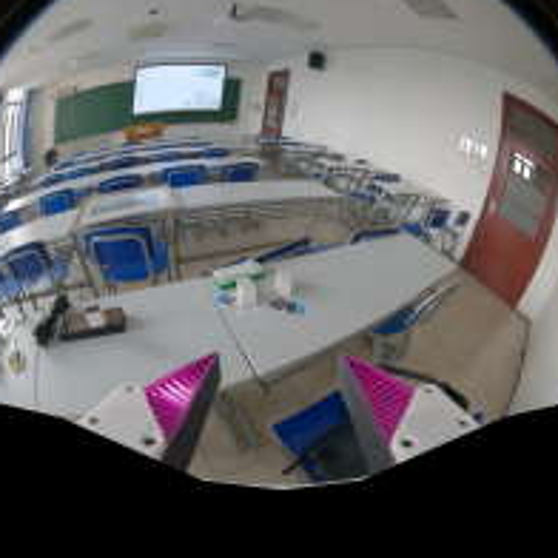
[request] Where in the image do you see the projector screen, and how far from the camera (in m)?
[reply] (177, 86), 4.67 metres
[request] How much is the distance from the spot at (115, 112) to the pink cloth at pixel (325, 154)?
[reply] There isn't a pink cloth in this view.
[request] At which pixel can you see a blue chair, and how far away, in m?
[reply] (308, 422), 0.83 metres
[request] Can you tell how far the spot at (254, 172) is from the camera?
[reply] It's 2.25 metres away.
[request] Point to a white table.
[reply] (163, 354)
